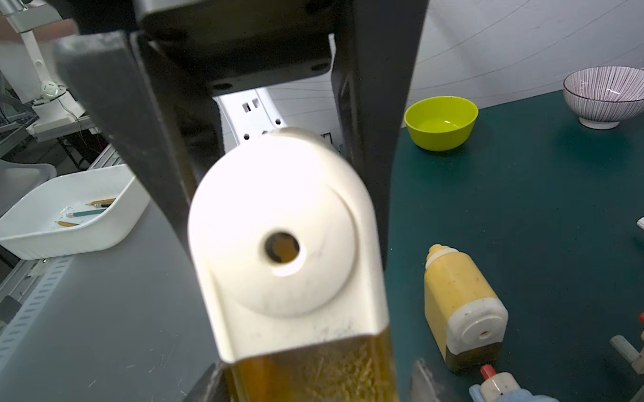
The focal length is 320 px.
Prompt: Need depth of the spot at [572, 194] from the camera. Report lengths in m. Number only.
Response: 0.430

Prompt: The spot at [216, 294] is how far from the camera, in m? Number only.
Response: 0.078

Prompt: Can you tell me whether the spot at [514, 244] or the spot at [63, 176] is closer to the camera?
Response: spot at [514, 244]

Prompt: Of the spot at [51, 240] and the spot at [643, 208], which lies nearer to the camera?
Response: spot at [643, 208]

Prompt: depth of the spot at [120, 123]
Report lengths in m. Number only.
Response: 0.082

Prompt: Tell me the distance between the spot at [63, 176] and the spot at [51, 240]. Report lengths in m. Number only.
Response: 0.181

